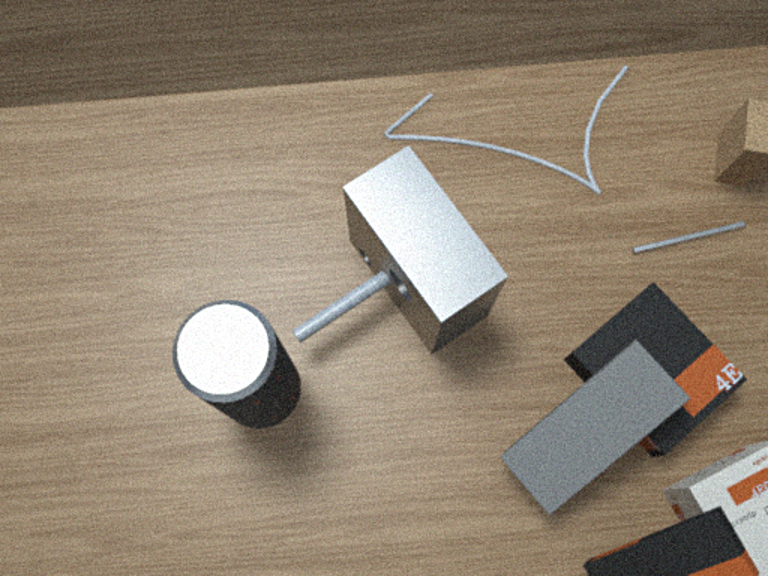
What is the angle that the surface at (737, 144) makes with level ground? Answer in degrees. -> 90
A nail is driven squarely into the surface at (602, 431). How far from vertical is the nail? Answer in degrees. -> 21
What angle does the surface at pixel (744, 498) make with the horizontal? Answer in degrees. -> 0
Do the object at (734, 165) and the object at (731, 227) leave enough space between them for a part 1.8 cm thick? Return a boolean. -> True
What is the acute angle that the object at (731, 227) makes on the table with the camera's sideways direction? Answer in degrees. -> 14
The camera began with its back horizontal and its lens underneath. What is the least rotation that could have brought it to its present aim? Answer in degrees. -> 16
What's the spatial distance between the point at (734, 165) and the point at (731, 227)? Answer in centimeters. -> 4.3
